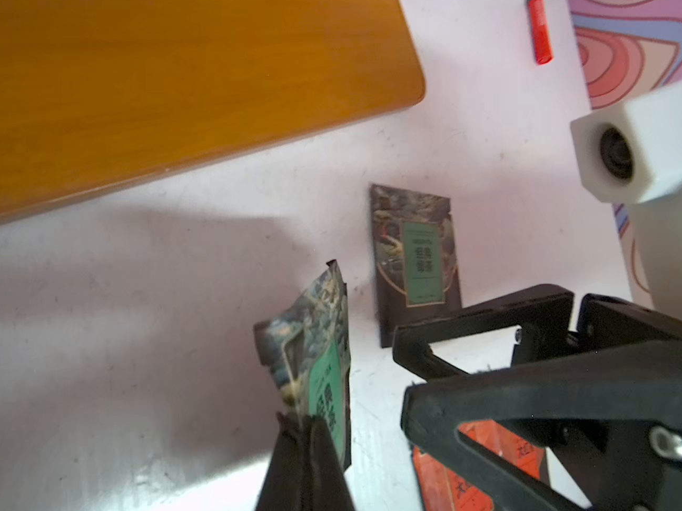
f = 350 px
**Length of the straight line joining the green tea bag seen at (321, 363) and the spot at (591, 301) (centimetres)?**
13.2 cm

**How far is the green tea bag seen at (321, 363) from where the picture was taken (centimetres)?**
10.0 cm

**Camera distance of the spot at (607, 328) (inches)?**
6.2 in

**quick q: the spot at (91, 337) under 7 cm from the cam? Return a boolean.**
false

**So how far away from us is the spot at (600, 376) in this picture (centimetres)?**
10.6 cm

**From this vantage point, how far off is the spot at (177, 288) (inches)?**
5.2 in

